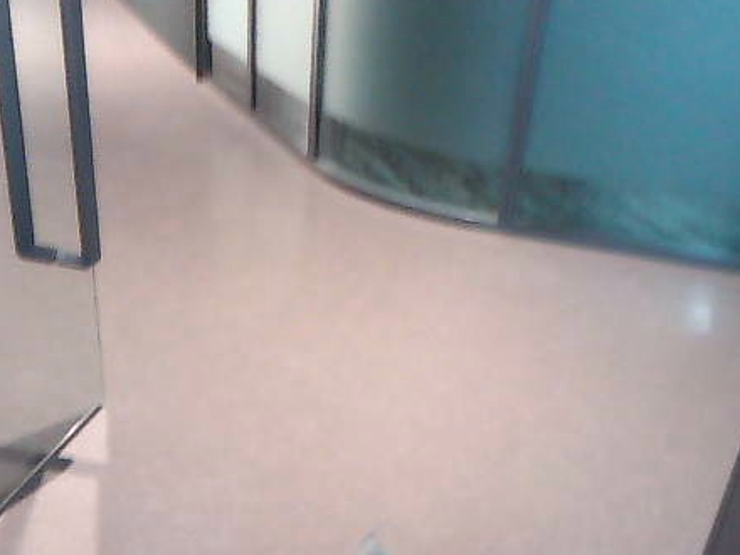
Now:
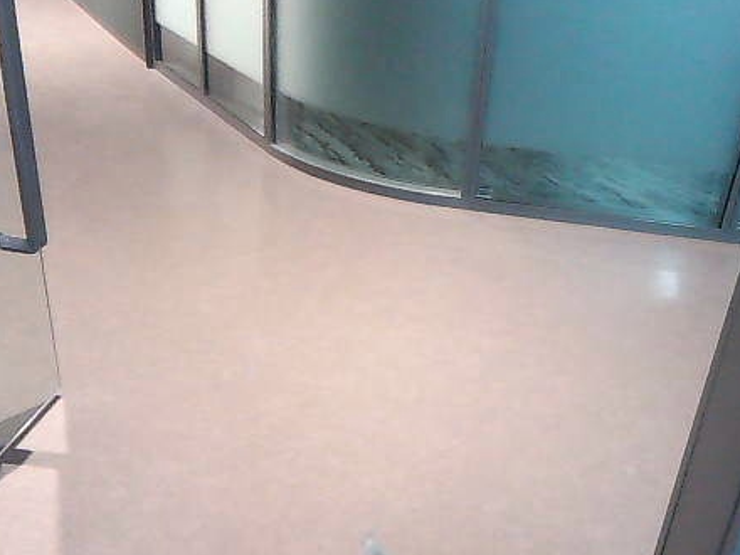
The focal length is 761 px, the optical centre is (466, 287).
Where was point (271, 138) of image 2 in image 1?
[314, 157]
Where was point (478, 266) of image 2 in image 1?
[511, 292]
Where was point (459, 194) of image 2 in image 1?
[496, 219]
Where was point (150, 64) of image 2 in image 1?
[200, 79]
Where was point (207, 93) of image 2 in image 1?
[254, 109]
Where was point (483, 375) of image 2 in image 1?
[511, 403]
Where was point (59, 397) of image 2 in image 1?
[101, 408]
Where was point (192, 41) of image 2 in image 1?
[242, 57]
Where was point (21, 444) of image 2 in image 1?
[63, 453]
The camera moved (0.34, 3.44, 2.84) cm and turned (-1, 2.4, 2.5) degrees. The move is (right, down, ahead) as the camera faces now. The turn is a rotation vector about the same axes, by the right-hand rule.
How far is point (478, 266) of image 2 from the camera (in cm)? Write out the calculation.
In image 1: (511, 292)
Lens distortion: small
With the camera's turn undone = (511, 292) rotated by (1, -2.4, -2.5) degrees = (479, 277)
Disparity in y = 277 - 266 = 11 px
Pixels from centre = 277 - 287 = -10 px
Depth = (focal length · move down - pixels from centre · move ahead) / disparity = (761 · 3.44 - (-10) · 2.84) / 11 = (2617.84 - (-28.4)) / 11 = 2646.24 / 11 = 240.6 cm
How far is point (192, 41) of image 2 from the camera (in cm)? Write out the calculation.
In image 1: (242, 57)
Lens distortion: small
With the camera's turn undone = (242, 57) rotated by (1, -2.4, -2.5) degrees = (195, 50)
Disparity in y = 50 - 41 = 9 px, too small to triangulate
Estimated depth ≈ 346.9 cm
